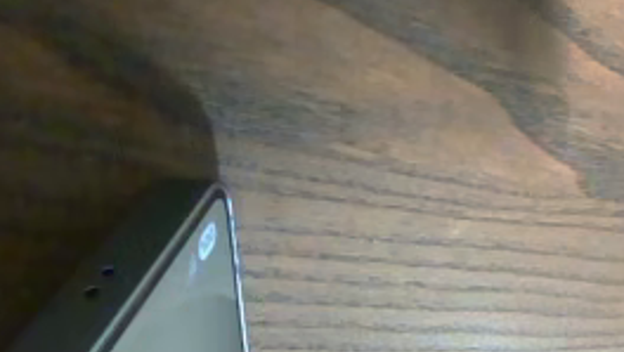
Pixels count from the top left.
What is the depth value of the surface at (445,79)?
The surface at (445,79) sits about 4.5 inches away.
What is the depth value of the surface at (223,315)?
The surface at (223,315) sits about 3.9 inches away.
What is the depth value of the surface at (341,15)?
The surface at (341,15) sits about 4.0 inches away.
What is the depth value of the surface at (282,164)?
The surface at (282,164) sits about 4.2 inches away.
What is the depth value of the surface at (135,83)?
The surface at (135,83) sits about 3.6 inches away.
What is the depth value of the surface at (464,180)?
The surface at (464,180) sits about 4.9 inches away.
